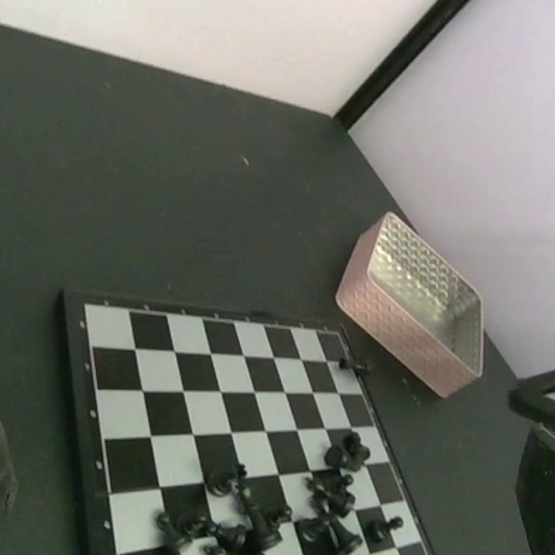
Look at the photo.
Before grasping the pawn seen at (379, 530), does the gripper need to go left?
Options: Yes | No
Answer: No
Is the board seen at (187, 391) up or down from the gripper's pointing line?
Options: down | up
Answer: down
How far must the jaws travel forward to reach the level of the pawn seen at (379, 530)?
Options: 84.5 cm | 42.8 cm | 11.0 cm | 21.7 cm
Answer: 21.7 cm
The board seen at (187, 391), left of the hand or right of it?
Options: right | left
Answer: left
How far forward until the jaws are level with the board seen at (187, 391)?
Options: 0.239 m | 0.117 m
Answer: 0.239 m
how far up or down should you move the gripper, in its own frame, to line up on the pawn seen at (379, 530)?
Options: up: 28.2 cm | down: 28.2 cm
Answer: down: 28.2 cm
